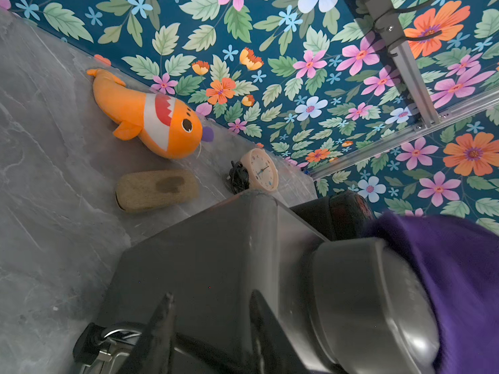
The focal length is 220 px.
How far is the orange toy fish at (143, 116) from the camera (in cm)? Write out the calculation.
Real size ~ 19.3 cm
Edge pixels: (94, 96), (200, 140)
Size in pixels = sqrt((200 - 94)**2 + (140 - 96)**2) = 115 px
Distance = focal length * real size / size in pixels = 220 * 19.3 / 115 = 36.9 cm
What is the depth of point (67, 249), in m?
0.299
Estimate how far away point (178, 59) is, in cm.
47.9
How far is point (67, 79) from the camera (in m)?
0.387
